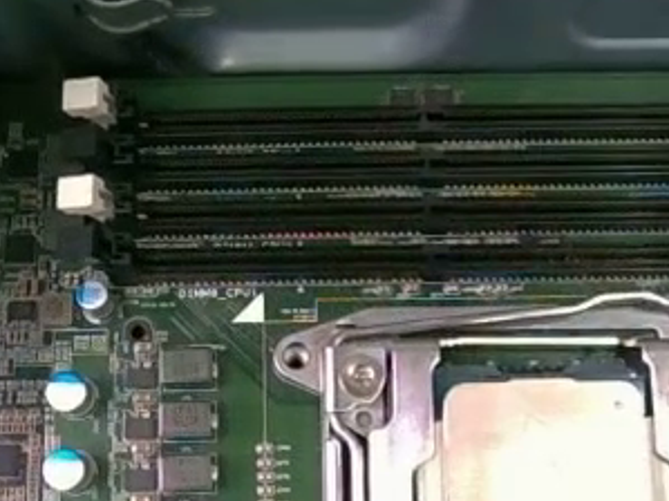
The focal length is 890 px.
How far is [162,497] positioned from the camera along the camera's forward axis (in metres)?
0.167

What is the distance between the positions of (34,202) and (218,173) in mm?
39

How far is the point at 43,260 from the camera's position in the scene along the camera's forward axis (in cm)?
18.2

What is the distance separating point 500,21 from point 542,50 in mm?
14

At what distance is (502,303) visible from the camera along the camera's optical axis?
18.3 centimetres

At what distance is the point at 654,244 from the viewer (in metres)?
0.188

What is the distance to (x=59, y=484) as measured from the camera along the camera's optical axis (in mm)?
159

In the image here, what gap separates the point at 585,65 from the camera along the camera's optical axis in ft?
0.659

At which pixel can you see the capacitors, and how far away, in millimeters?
(63, 470), 160 millimeters

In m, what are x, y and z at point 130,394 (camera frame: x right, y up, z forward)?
(-0.041, -0.029, 0.174)

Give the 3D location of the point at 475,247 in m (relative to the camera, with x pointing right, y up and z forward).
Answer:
(0.028, 0.000, 0.185)

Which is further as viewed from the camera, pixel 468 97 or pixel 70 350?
pixel 468 97

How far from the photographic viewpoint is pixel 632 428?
6.69 inches

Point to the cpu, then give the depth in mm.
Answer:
(549, 495), 165 mm

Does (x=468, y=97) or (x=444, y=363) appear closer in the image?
(x=444, y=363)

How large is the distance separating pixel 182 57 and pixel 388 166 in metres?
0.050

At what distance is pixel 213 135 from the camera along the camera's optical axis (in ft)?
0.618
